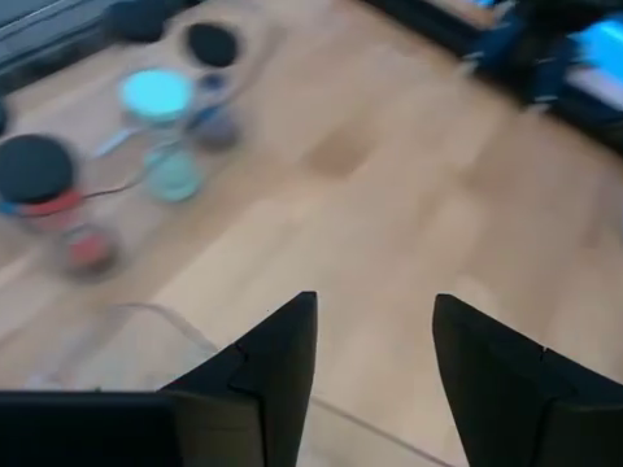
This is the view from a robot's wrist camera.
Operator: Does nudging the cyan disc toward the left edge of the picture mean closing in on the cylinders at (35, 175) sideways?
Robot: yes
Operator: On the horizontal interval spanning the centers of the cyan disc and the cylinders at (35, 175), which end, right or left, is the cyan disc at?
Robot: right
